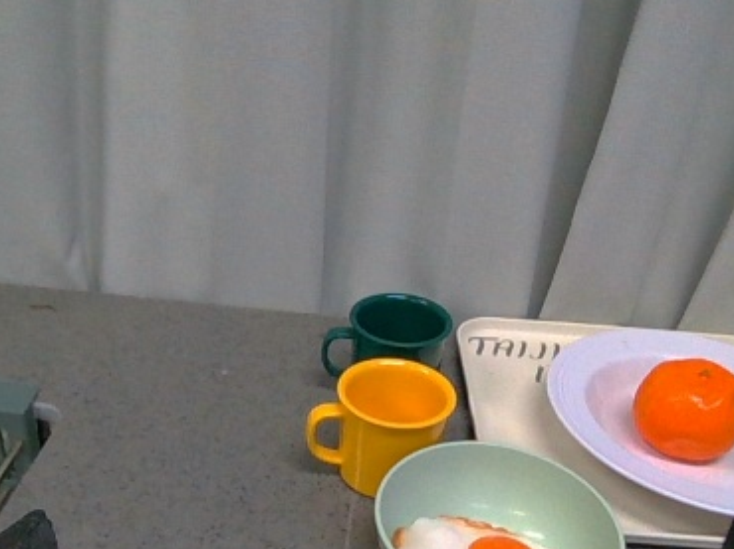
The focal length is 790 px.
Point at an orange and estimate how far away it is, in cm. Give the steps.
Location: (691, 409)
Endpoints: (667, 455), (713, 363)
Span in pixels = sqrt((713 - 667)^2 + (455 - 363)^2) = 103 px
Actual span ≈ 7.1 cm
Distance = focal length * actual span / span in pixels = 790 * 7.1 / 103 = 54.5 cm
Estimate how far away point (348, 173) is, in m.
0.675
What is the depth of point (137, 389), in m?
0.623
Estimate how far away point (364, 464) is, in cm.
50.7
